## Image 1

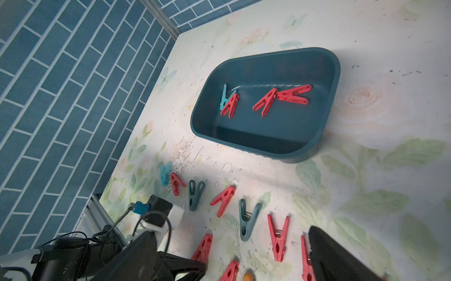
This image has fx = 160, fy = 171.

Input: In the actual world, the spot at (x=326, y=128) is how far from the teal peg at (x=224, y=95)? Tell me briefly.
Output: I'd say 21.8 cm.
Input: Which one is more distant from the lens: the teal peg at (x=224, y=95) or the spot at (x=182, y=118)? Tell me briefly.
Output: The spot at (x=182, y=118) is further.
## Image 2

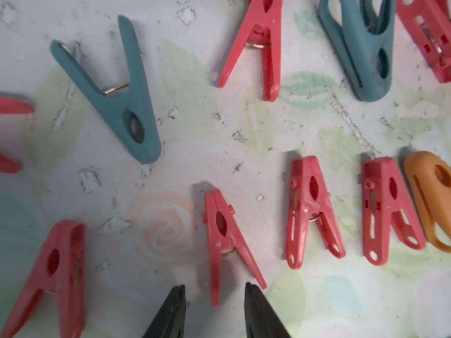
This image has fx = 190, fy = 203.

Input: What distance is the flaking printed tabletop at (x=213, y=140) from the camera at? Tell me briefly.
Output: Depth: 9.9 cm.
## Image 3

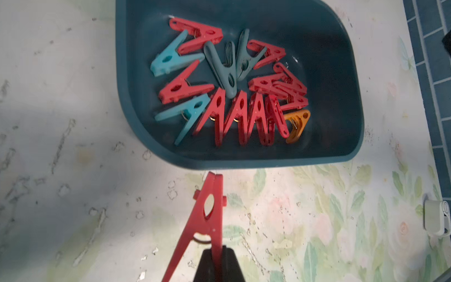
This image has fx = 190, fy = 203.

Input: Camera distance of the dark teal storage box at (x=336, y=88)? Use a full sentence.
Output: The dark teal storage box at (x=336, y=88) sits about 22.9 cm away.
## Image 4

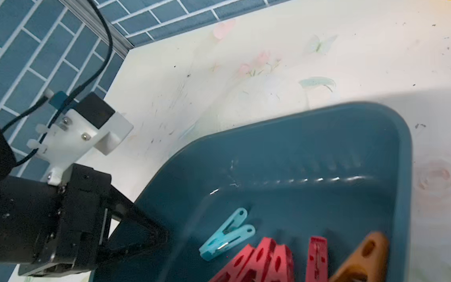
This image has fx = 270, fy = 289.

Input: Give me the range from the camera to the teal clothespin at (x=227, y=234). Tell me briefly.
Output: Close to 25.6 cm.
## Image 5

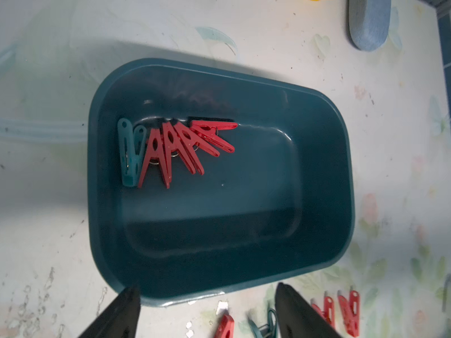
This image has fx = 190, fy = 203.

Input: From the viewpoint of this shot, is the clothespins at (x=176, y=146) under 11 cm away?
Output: No.
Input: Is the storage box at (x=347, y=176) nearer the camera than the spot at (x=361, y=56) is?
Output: Yes.
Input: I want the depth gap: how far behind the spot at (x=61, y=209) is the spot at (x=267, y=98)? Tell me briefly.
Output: About 5.4 cm further away.
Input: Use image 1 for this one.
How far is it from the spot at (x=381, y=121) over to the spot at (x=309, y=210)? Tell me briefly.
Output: Around 14.9 cm.
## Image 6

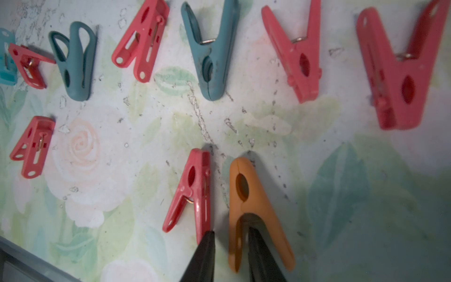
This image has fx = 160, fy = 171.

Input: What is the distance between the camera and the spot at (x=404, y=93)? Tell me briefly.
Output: Its depth is about 7.2 cm.
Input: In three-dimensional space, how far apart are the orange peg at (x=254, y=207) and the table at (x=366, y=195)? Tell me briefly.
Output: Around 5.7 cm.
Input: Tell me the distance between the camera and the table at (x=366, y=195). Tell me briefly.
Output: Depth: 8.1 cm.
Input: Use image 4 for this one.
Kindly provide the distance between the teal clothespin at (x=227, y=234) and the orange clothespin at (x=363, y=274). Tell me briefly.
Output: I'd say 13.4 cm.
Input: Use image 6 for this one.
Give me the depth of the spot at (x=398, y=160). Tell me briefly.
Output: I'd estimate 7.7 cm.
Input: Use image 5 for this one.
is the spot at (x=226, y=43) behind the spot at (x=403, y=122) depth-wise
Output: No.
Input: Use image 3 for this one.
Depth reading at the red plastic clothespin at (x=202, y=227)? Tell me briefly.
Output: It's roughly 9.6 cm from the lens.
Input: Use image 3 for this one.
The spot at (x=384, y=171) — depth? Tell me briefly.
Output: Close to 35.3 cm.
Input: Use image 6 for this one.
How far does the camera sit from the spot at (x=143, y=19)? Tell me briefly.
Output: It's 11.3 cm away.
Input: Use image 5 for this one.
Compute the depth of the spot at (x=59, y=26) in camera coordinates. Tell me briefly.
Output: Estimated at 16.7 cm.
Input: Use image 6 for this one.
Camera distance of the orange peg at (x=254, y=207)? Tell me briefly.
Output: Depth: 8.2 cm.
